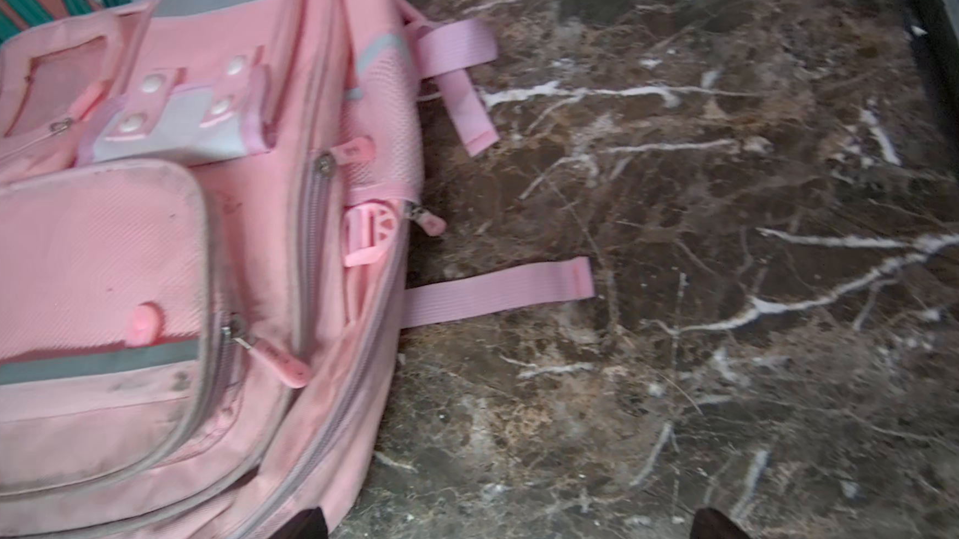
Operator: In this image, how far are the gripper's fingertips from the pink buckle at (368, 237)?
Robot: 173 millimetres.
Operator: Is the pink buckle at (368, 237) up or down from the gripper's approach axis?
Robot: Up.
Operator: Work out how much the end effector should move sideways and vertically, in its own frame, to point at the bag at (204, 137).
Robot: 167 millimetres to the left, then 80 millimetres up.
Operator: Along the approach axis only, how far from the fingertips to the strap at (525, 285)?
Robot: 164 millimetres.
